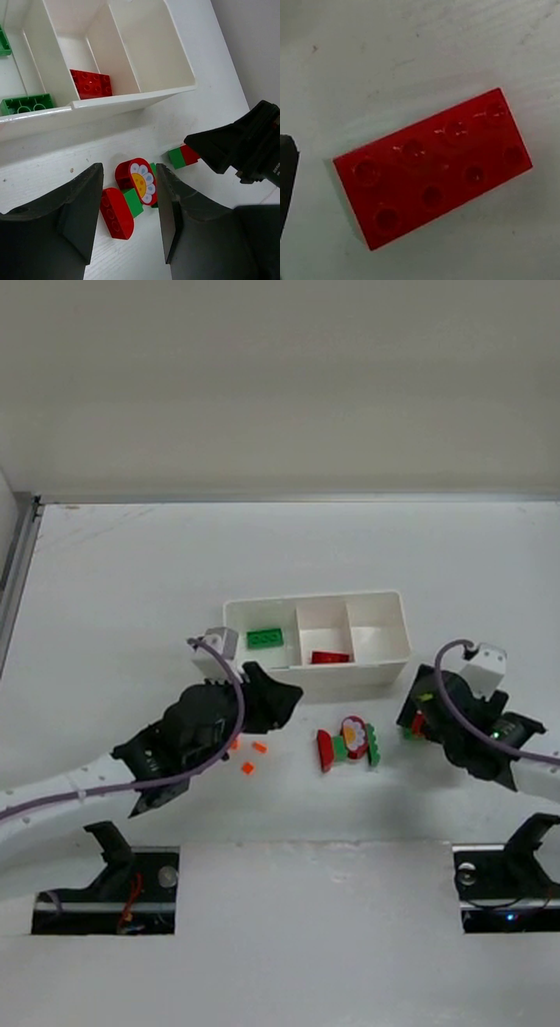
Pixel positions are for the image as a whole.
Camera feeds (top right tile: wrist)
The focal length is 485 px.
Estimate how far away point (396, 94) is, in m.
0.196
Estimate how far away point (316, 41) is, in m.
0.201
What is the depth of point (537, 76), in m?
0.187
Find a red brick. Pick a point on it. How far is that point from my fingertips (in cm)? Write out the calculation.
Where the fingertips would meet: at (429, 142), depth ≈ 14.9 cm
Red brick: at (432, 184), depth ≈ 15.5 cm
Forward = object depth - fingertip depth = 15.5 - 14.9 = 0.6 cm
Right of the fingertips ≈ 0.1 cm
Down from the fingertips ≈ 1.4 cm
Distance = sqrt(forward^2 + right^2 + down^2) = sqrt(0.6^2 + 0.1^2 + 1.4^2) = 1.5 cm
